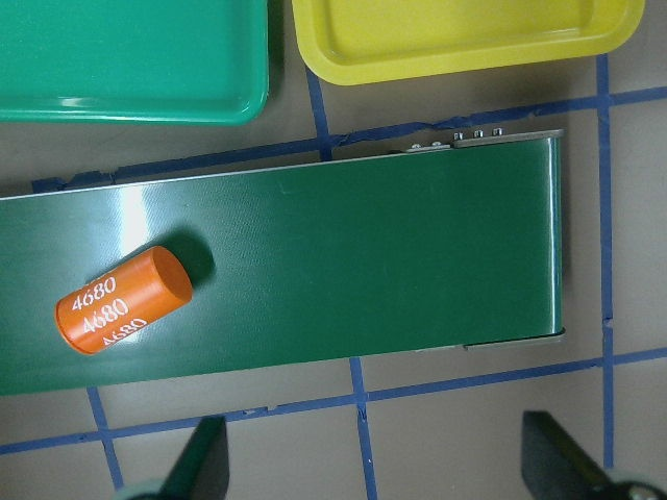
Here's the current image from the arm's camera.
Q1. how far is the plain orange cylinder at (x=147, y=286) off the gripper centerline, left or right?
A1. 5.6 inches left.

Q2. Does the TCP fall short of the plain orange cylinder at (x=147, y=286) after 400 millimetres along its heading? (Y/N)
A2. N.

